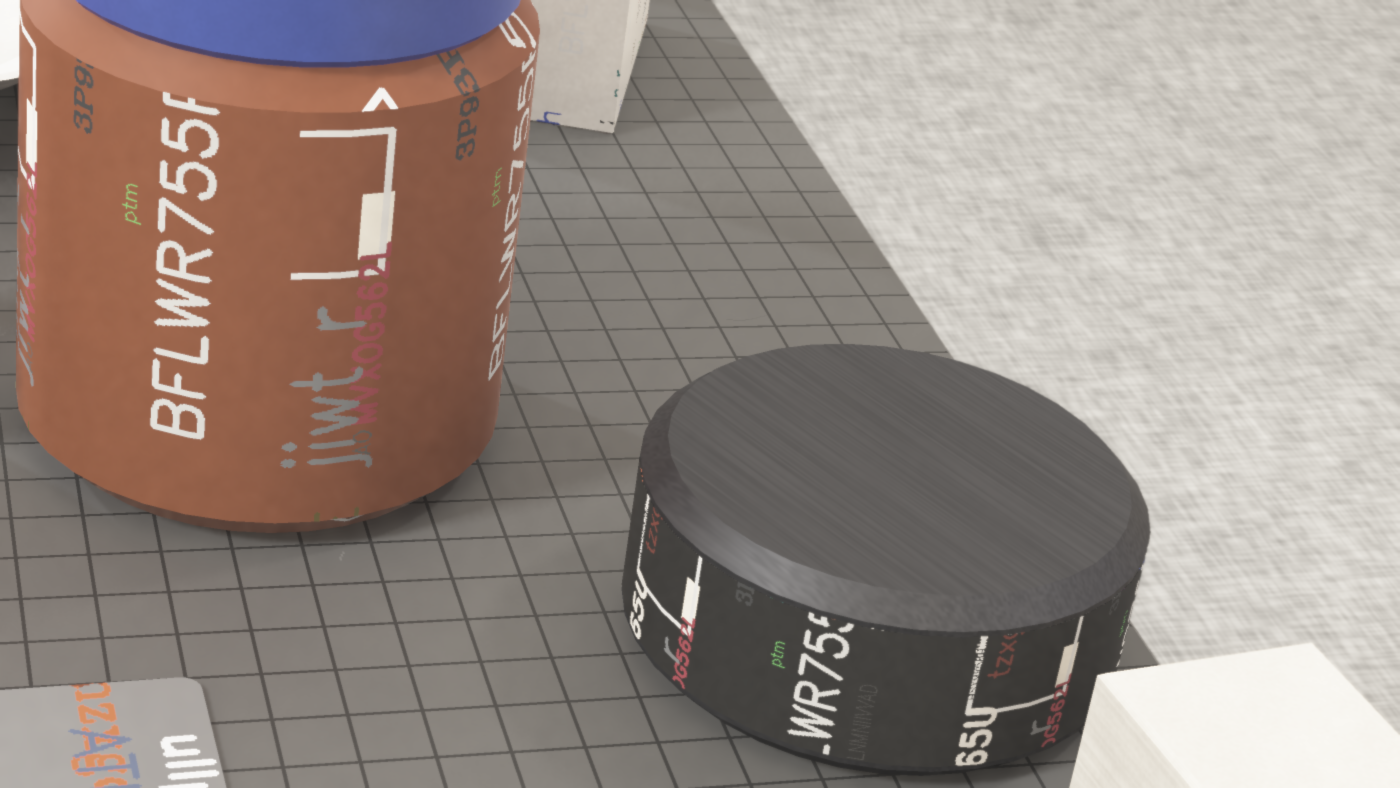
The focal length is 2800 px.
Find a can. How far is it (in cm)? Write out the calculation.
Location: (882, 558)
Edges: (630, 521), (1134, 598)
Apparent span = √((1134 − 630)² + (598 − 521)²) = 510 px
Real span ≈ 8.2 cm
Distance from the camera = focal length × real span ÷ apparent span = 2800 × 8.2 ÷ 510 = 45.0 cm
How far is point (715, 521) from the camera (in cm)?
43.8
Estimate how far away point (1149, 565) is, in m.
2.085
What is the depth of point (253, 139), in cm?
43.6
